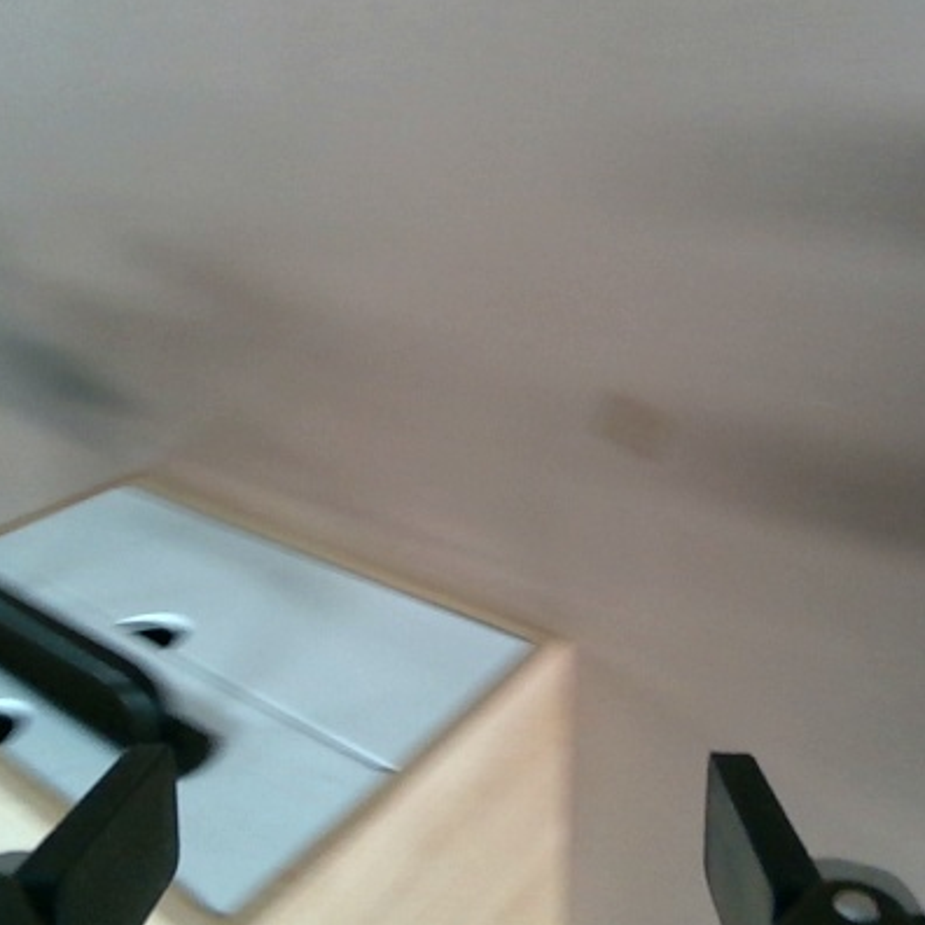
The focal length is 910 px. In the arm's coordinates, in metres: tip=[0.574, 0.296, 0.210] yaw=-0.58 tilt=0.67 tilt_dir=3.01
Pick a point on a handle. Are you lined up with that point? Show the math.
Handle: pixel (50, 662)
Going straight down, the gripper lands at: (816, 421)
Error right in the picture: about -0.267 m
Error up in the picture: about -0.116 m
Picture right, in the arm's axes = (cos(yaw), sin(yaw)) = (cos(-0.58), sin(-0.58)) = (0.836, -0.548)
Picture up, in the arm's axes = (-sin(yaw), cos(yaw)) = (0.548, 0.836)
Move = error right * picture right + error up * picture up = -0.267 * (0.836, -0.548) + (-0.116) * (0.548, 0.836) = (-0.287, 0.049) m
Goal = tip + move = (0.574, 0.296) + (-0.287, 0.049) = (0.287, 0.345) m
Distance to move = sqrt((-0.287)^2 + 0.049^2) = 0.291 m
Lined up (within 0.02 m)? 0.291 >= 0.02, so no
